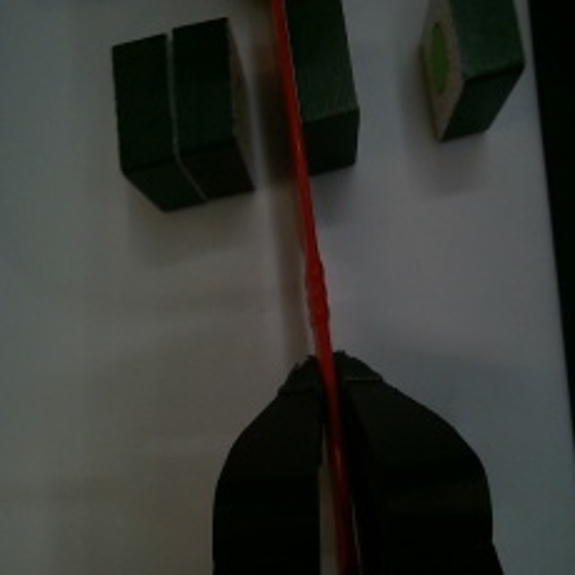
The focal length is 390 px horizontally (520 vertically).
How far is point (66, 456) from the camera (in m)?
0.161
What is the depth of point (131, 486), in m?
0.159
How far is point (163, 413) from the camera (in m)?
0.161
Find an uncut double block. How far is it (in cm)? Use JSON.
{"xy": [328, 108], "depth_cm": 12.5}
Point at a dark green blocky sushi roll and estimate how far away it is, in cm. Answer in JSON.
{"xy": [141, 68], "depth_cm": 12.7}
